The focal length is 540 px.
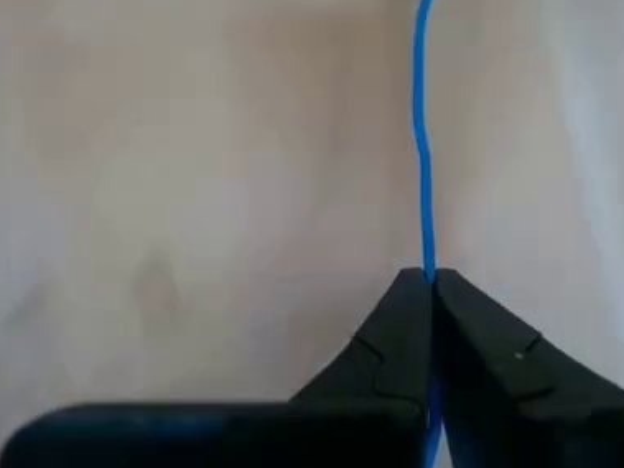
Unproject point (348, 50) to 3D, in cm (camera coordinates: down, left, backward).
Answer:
(-4.4, -0.9, -12.3)

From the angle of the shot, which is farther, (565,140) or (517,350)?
(565,140)

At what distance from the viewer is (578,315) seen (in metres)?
0.118

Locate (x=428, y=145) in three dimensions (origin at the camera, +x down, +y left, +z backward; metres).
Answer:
(-0.021, -0.027, -0.120)

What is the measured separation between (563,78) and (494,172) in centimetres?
3.5

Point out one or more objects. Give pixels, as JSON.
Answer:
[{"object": "wire", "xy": [419, 91]}]

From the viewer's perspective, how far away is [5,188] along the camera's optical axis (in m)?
0.110

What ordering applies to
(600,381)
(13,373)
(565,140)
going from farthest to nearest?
(565,140) > (13,373) > (600,381)

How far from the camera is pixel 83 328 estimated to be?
0.350ft

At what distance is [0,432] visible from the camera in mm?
102

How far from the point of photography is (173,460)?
1.40 inches

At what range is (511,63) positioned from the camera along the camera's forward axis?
0.128 m

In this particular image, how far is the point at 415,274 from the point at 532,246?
3.9 centimetres

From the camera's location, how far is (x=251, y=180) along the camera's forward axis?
0.115 m

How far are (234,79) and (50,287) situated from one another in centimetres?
5.6

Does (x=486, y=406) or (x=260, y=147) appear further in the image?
(x=260, y=147)

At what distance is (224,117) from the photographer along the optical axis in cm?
11.7

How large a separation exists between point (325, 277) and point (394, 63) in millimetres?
54
